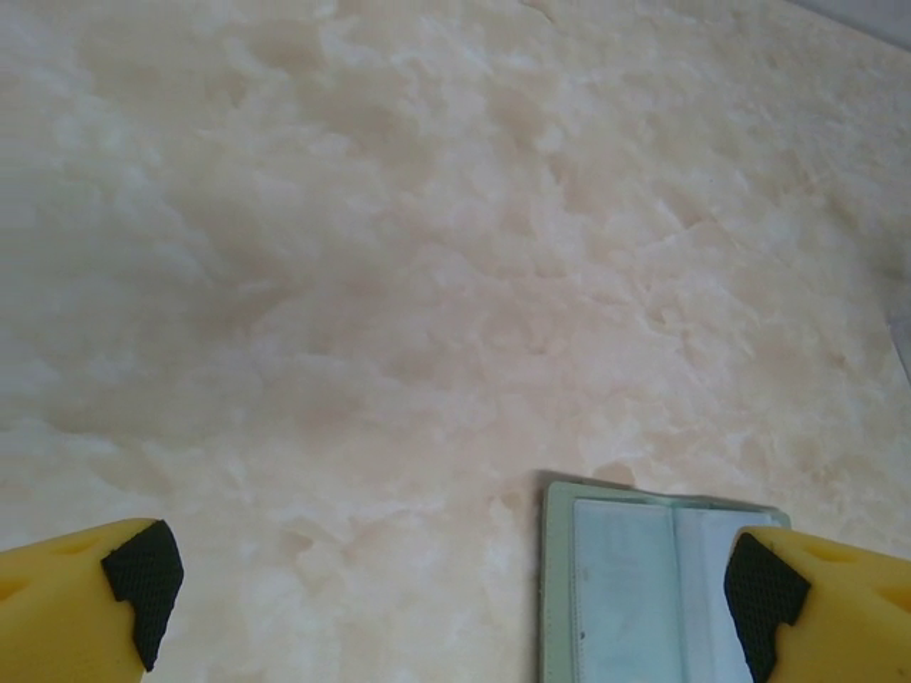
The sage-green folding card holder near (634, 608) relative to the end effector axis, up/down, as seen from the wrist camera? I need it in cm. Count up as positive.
-14
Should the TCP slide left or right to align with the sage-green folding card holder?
right
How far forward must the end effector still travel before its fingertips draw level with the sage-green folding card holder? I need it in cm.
10
